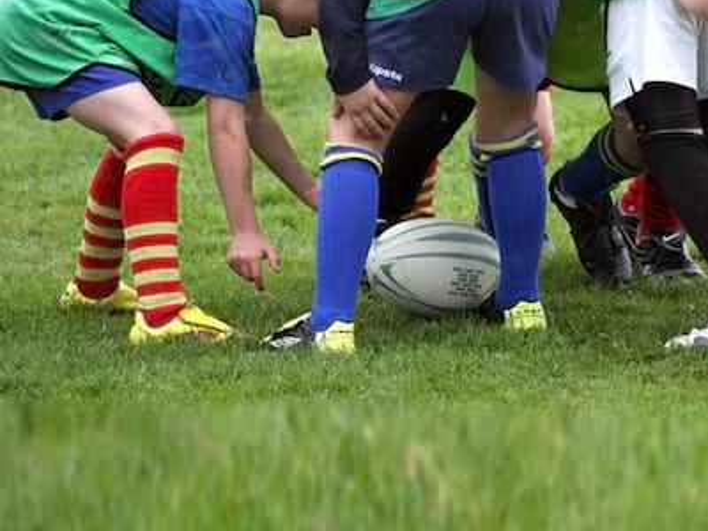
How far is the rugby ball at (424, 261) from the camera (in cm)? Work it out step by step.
Endpoints: (365, 266), (499, 266)
Physical span ≈ 39.0 cm
Apparent span = 499 - 365 = 134 px
Focal length ≈ 3920 px
Distance from the camera = focal length × physical span / apparent span = 3920 × 39.0 / 134 = 1140.9 cm
